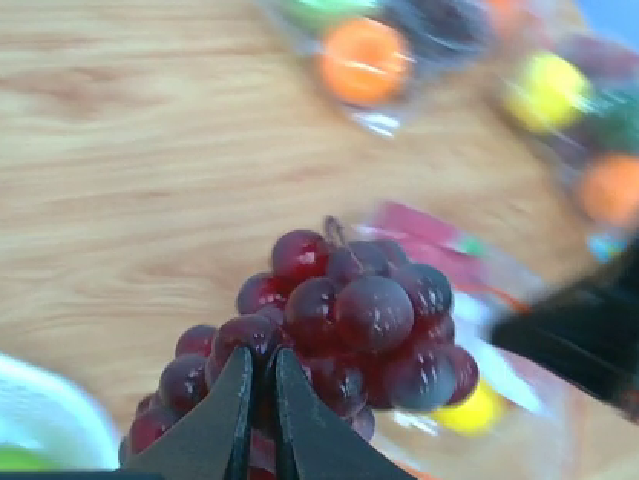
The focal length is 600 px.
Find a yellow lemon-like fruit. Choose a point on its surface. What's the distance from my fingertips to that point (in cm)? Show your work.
Where the fingertips would meet: pixel (264, 363), depth ≈ 14.9 cm
Yellow lemon-like fruit: pixel (550, 91), depth ≈ 59.7 cm
Forward = object depth - fingertip depth = 59.7 - 14.9 = 44.8 cm
Right of the fingertips ≈ 28.5 cm
Down from the fingertips ≈ -21.1 cm
Total distance = √(forward² + right² + down²) = √(44.8² + 28.5² + (-21.1)²) = 57.1 cm
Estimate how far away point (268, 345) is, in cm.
14.3
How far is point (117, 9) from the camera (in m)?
0.564
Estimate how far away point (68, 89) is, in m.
0.516
